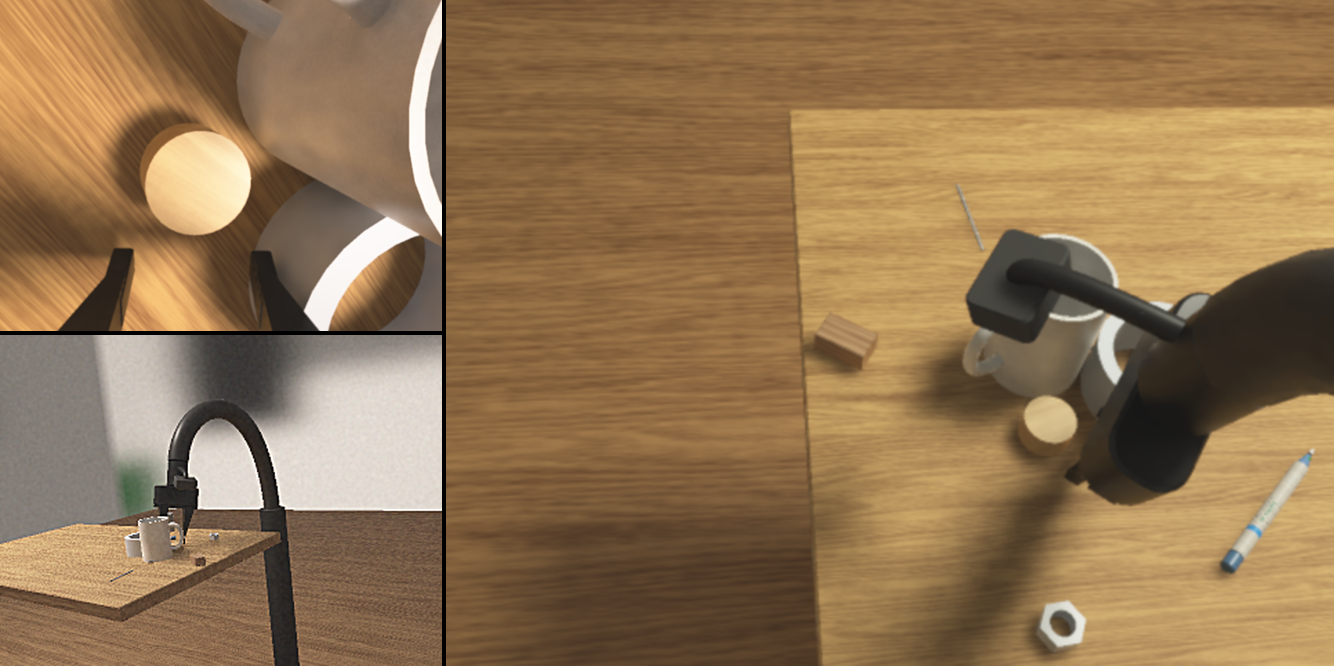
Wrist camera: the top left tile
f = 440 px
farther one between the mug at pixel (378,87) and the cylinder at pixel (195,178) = cylinder
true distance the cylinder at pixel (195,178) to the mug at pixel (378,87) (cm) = 8.0
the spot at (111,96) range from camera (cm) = 15.9
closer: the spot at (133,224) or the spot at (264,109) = spot at (264,109)
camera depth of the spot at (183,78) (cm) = 16.5
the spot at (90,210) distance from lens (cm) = 16.7
